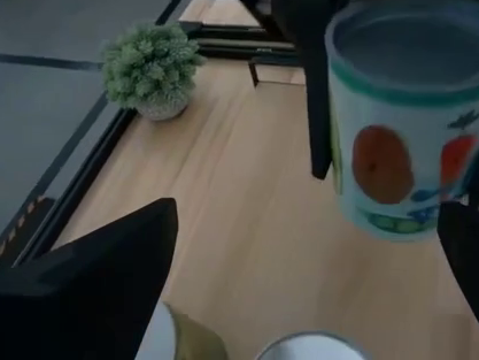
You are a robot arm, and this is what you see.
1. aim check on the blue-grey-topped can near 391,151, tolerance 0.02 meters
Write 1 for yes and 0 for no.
0
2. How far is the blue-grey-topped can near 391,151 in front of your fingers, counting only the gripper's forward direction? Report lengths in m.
0.029
